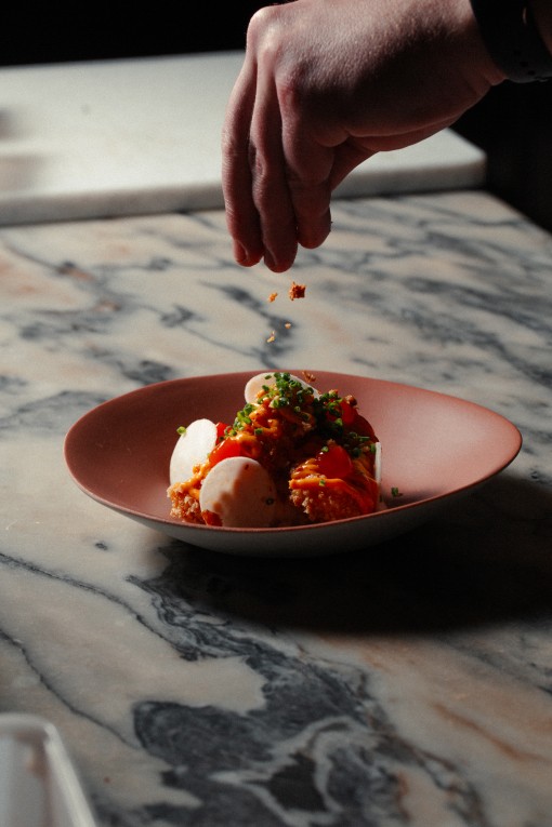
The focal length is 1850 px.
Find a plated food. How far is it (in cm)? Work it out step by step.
Pixel: (398, 422)
Edges: (67, 461), (515, 454)
Size in the image = √((515 - 67)² + (461 - 454)²) = 448 px
Physical size ≈ 21.5 cm
Depth = focal length · physical size / size in the image = 1850 · 21.5 / 448 = 88.8 cm
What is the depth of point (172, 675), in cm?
76.6
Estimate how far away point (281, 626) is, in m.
0.80
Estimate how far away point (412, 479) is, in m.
0.89
